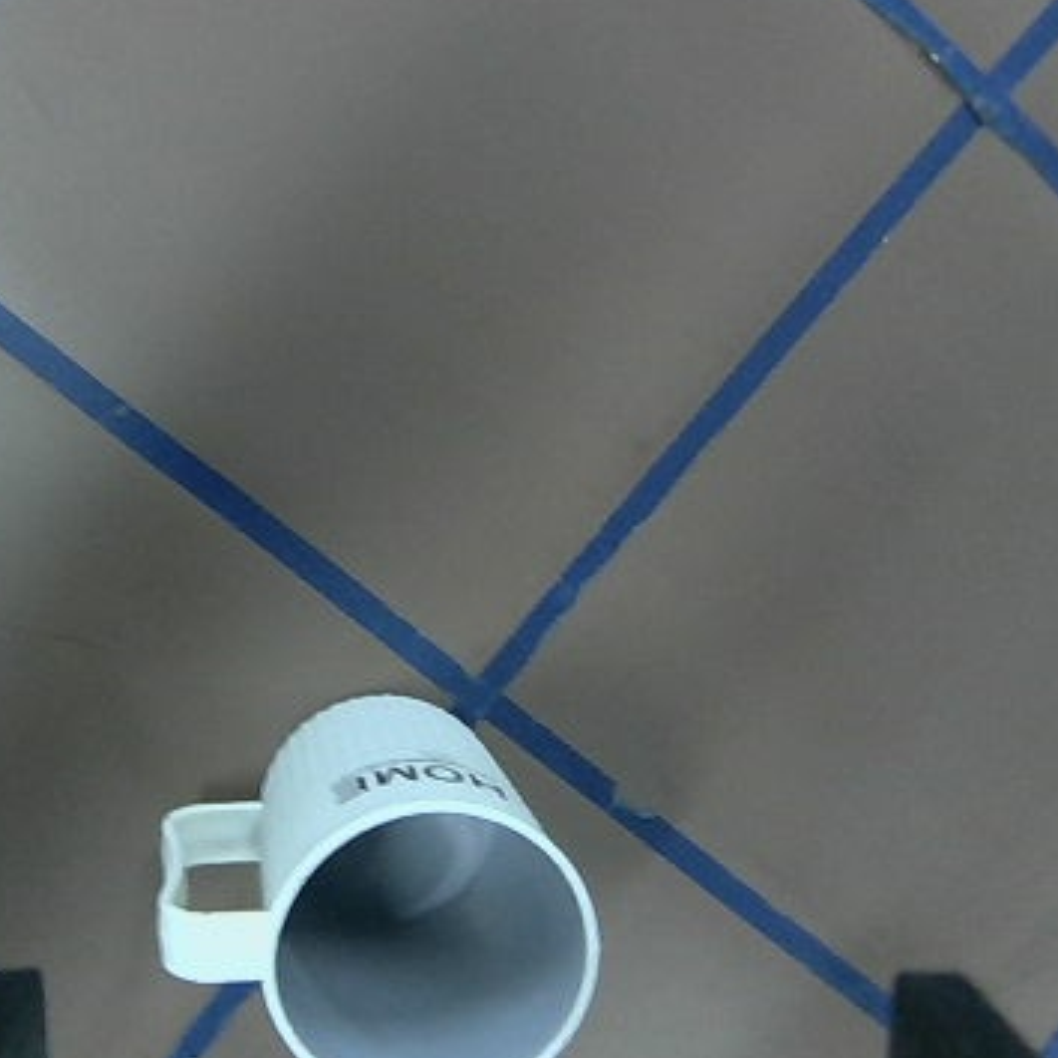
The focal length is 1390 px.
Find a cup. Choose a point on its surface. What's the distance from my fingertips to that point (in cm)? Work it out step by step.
Where the fingertips would meet: pixel (456, 1007), depth ≈ 16.0 cm
Cup: pixel (416, 945), depth ≈ 41.6 cm
Ahead = object depth - fingertip depth = 41.6 - 16.0 = 25.6 cm
Right of the fingertips ≈ 0.8 cm
Down from the fingertips ≈ 7.3 cm
Distance = √(ahead² + right² + down²) = √(25.6² + 0.8² + 7.3²) = 26.6 cm
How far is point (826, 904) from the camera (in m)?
0.46
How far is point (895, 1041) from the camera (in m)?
0.14
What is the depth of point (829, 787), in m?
0.45
